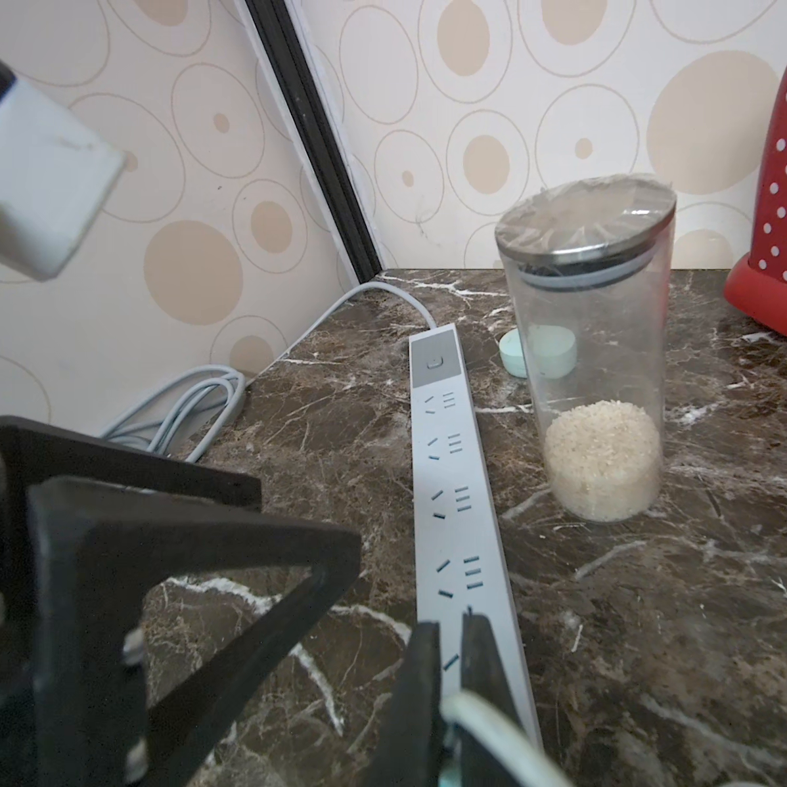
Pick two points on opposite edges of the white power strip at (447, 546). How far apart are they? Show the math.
Real size ≈ 4.5 cm
Opposite edges: (415, 553), (501, 536)
Apparent size = √((501 - 415)² + (553 - 536)²) = 88 px
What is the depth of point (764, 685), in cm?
17.5
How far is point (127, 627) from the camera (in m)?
0.076
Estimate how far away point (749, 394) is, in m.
0.284
